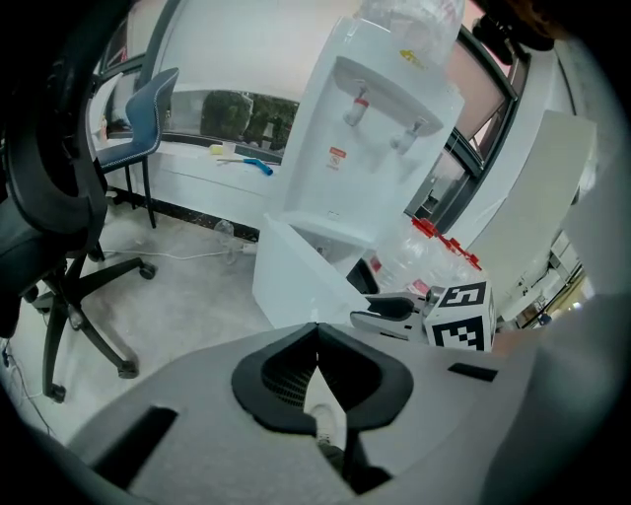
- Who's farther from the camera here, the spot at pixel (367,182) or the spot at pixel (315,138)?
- The spot at pixel (367,182), it's more distant.
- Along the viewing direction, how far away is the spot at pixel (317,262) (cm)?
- 28.8 centimetres.
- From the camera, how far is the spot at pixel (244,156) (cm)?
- It's roughly 72.5 centimetres from the lens.
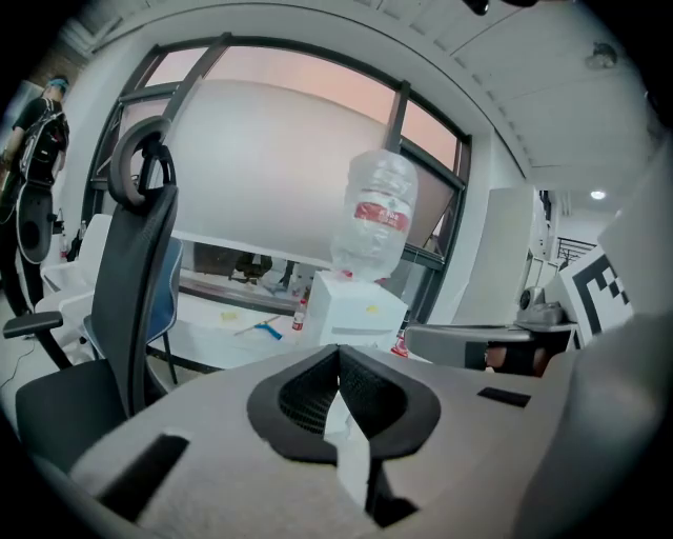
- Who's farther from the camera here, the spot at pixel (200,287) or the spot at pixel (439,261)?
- The spot at pixel (439,261), it's more distant.
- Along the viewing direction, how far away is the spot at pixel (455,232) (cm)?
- 134.1 centimetres.
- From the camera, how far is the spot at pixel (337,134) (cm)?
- It's roughly 94.9 centimetres from the lens.
